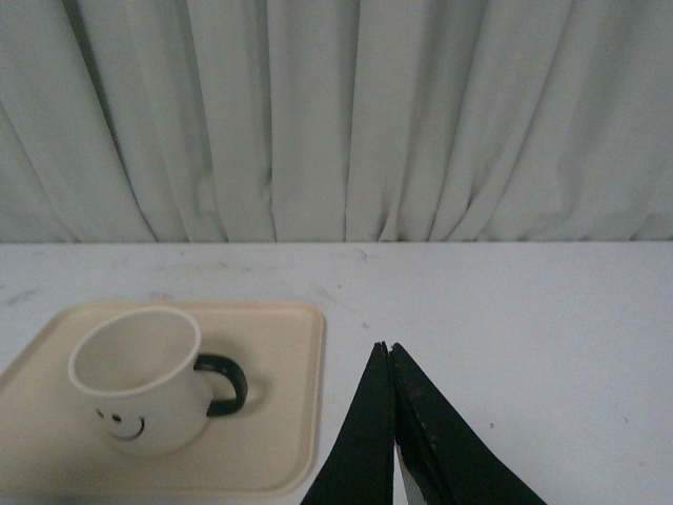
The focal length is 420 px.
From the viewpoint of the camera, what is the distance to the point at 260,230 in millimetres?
604

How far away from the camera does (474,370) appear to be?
41.7 cm

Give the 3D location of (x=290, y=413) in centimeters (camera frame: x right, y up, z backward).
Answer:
(-4.1, -13.9, -37.2)

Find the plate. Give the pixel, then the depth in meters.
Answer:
(285,422), 0.364 meters

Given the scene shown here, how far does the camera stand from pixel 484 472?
0.061 meters

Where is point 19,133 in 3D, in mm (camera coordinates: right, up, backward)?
(-379, 149, -495)

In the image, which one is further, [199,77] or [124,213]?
[124,213]

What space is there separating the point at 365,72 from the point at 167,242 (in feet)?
1.243

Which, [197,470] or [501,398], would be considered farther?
[501,398]

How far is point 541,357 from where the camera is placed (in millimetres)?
432

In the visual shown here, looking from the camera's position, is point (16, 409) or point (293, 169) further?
point (293, 169)

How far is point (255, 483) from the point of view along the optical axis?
320mm

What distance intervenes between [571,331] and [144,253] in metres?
0.567

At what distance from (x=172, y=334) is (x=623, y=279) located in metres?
0.544

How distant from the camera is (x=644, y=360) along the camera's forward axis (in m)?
0.426

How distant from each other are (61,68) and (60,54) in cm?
1.5

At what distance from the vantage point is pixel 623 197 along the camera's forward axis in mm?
554

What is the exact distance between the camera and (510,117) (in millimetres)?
479
